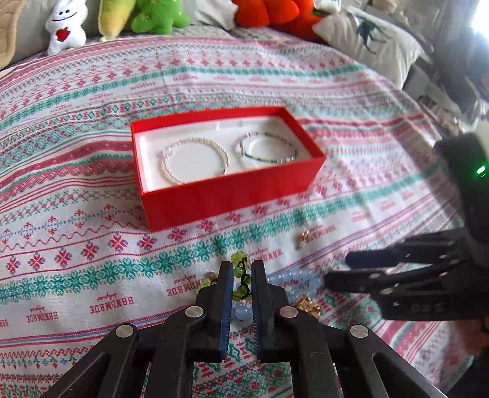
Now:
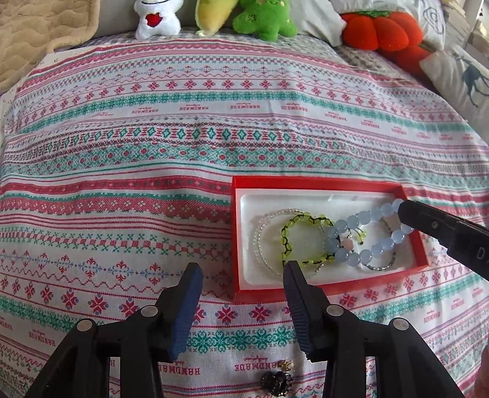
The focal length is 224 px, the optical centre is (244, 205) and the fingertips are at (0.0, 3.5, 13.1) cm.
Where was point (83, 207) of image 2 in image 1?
[18, 189]
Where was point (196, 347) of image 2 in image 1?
[124, 274]
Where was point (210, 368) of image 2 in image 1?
[142, 295]
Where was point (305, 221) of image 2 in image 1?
[202, 146]
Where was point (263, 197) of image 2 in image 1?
[160, 136]
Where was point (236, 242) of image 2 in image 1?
[138, 168]
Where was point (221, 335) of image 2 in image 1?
[146, 262]
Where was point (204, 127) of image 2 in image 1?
[109, 105]
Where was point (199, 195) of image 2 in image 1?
[110, 153]
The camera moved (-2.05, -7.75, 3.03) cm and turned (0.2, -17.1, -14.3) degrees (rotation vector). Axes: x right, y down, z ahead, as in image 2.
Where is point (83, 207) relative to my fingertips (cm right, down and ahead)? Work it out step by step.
In image 1: (18, 189)
Lens distortion: too large to triangulate
Depth by eye ≈ 19.3 cm
Right of the camera ≈ -17.1 cm
Down from the camera ≈ 0.3 cm
From the fingertips = (right, down, depth) - fingertips = (-17.1, 0.3, 19.3) - (0.0, 3.5, 13.1) = (-17.1, -3.2, 6.2) cm
Would the fingertips close on that exact spot? no
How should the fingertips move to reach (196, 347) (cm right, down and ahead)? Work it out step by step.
In image 1: (124, 274)
Lens distortion: too large to triangulate
Depth by eye ≈ 15.3 cm
Right of the camera ≈ -3.9 cm
Down from the camera ≈ 11.6 cm
From the fingertips = (right, down, depth) - fingertips = (-3.9, 11.6, 15.3) - (0.0, 3.5, 13.1) = (-3.9, 8.1, 2.2) cm
Would the fingertips close on that exact spot? no
